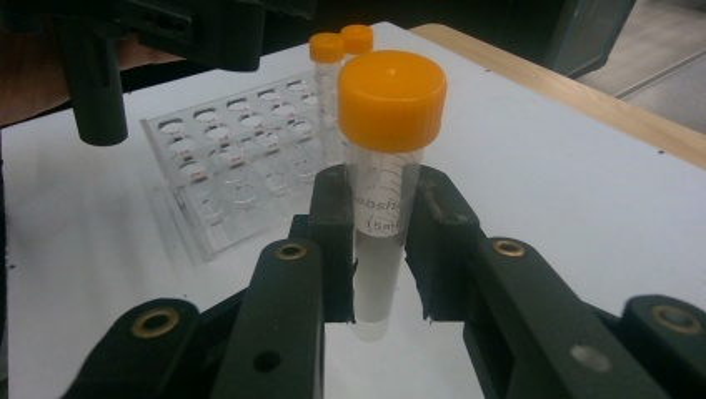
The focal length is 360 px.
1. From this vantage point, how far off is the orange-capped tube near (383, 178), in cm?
6.9cm
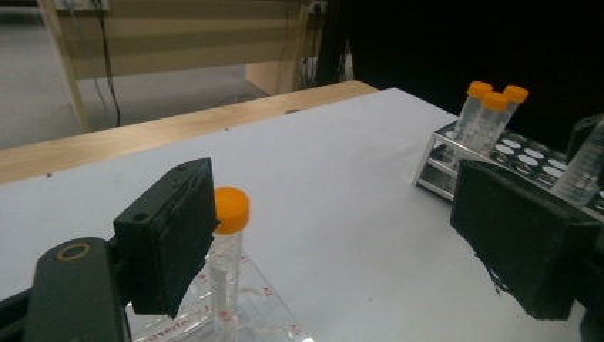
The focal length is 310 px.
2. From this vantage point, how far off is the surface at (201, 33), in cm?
145.9cm
